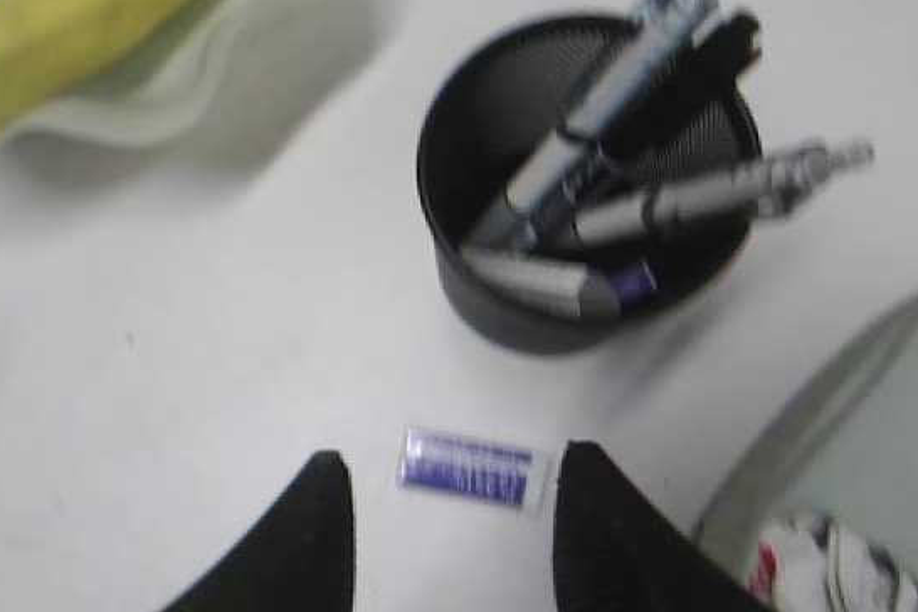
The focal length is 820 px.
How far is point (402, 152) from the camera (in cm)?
29.1
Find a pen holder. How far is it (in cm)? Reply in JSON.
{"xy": [590, 185], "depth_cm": 21.9}
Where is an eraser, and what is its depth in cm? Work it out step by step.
Location: (473, 466)
Opposite edges: (470, 500), (482, 439)
Apparent size = sqrt((482 - 470)**2 + (500 - 439)**2) = 62 px
Real size ~ 2.1 cm
Depth = focal length * real size / apparent size = 820 * 2.1 / 62 = 27.8 cm
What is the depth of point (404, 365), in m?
0.28
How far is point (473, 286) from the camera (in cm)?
20.8
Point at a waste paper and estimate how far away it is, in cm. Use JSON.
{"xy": [843, 597], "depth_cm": 24.6}
